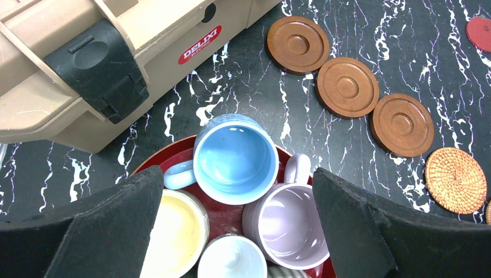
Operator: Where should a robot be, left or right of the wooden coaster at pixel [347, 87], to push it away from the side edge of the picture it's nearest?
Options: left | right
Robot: right
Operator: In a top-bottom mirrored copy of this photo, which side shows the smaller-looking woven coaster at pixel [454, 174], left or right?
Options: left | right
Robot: right
